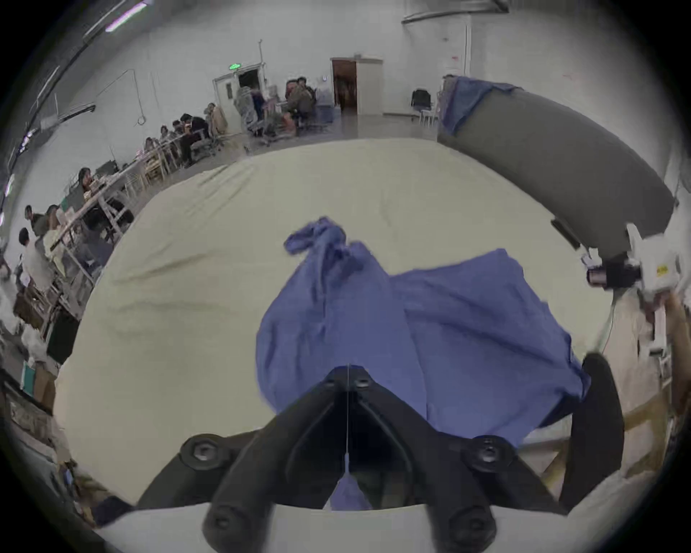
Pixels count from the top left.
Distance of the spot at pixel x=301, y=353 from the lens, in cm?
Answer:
30 cm.
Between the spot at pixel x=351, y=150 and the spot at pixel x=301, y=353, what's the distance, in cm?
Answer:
102 cm.
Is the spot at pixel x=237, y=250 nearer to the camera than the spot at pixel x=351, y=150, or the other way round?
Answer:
The spot at pixel x=237, y=250.
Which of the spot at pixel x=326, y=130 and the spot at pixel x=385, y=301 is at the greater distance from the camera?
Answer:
The spot at pixel x=326, y=130.
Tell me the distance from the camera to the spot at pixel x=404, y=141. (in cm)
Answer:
110 cm.
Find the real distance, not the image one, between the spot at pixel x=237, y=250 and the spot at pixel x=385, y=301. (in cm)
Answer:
37 cm.
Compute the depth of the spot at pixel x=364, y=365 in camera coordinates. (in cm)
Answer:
28 cm.
